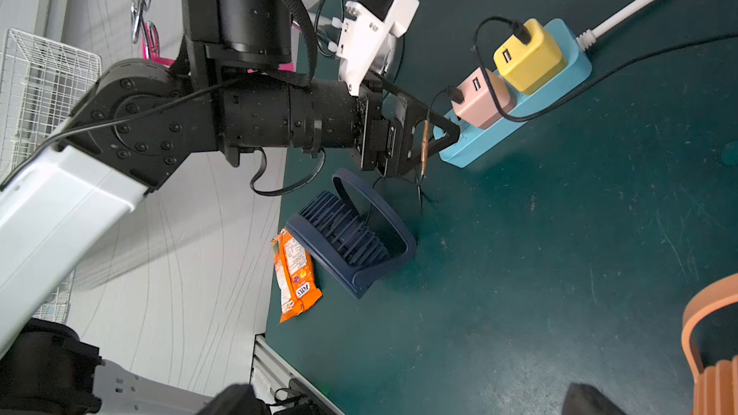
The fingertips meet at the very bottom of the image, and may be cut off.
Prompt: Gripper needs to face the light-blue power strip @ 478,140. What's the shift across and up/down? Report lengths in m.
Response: 0.081 right, then 0.009 up

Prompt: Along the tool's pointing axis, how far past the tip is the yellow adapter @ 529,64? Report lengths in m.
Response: 0.228

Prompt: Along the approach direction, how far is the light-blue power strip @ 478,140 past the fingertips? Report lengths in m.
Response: 0.274

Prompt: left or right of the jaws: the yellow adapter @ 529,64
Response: right

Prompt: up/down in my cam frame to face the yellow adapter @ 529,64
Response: up

